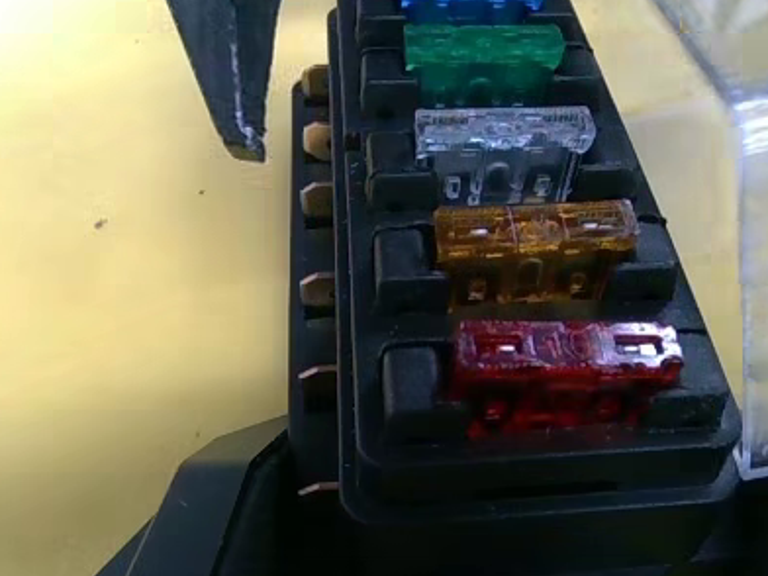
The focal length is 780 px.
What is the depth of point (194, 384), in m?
0.109
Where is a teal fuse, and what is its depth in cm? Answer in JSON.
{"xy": [471, 65], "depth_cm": 9.6}
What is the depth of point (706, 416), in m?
0.069
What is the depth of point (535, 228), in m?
0.074
